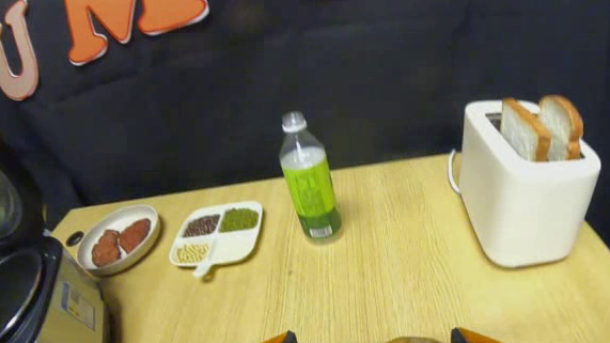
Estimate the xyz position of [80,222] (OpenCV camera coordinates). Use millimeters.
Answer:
(-578, 134, 722)

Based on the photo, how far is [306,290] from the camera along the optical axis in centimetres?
40.5

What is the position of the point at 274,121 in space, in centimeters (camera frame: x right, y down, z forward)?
(-6.0, -10.7, 64.4)

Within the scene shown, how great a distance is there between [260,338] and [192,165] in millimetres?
475

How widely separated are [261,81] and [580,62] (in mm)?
615

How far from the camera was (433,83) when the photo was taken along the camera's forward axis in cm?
56.1

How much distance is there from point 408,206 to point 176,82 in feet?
1.63

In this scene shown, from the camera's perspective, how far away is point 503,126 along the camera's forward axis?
1.140 ft

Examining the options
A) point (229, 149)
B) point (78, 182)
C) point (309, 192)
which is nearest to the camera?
point (309, 192)

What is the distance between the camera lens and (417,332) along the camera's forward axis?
0.31m

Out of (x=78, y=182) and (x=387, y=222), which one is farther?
(x=78, y=182)

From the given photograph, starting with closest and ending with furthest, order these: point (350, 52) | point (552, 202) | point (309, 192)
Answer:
point (552, 202)
point (309, 192)
point (350, 52)

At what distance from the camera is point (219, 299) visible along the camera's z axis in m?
0.42

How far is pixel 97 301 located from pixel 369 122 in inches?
22.07

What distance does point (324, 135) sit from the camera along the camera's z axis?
0.65m

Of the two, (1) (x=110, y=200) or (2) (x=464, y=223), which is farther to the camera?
(1) (x=110, y=200)

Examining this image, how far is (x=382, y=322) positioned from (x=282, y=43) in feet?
1.65

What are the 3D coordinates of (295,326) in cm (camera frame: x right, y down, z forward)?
(-1.8, 19.9, 35.7)

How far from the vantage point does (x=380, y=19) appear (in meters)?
0.51

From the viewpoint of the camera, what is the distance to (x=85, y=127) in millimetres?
680

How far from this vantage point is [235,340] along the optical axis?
1.170ft

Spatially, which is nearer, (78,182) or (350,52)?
(350,52)

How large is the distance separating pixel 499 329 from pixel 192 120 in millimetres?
646
